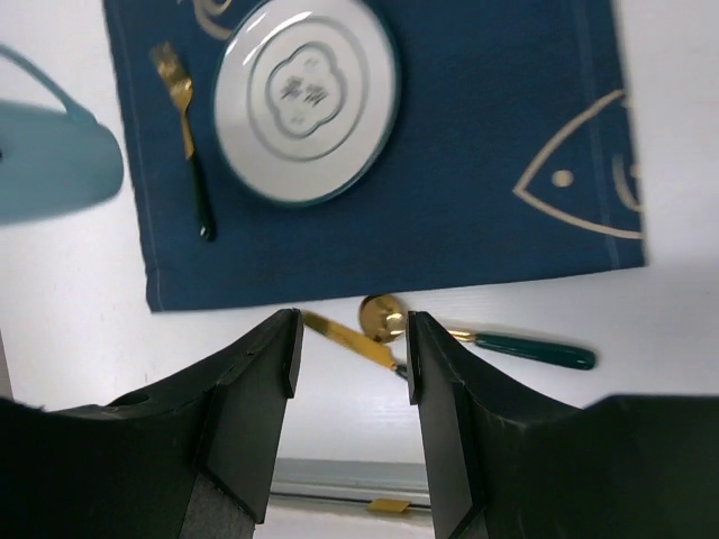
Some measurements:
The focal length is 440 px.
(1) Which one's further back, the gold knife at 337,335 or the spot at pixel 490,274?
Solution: The gold knife at 337,335
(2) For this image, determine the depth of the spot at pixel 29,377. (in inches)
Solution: 22.9 inches
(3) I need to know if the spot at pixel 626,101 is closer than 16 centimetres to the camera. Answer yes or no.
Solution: No
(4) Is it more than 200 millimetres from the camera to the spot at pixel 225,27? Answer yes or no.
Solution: Yes
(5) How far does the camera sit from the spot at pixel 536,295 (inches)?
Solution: 12.6 inches
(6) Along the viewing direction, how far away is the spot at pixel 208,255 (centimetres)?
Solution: 43.7 centimetres
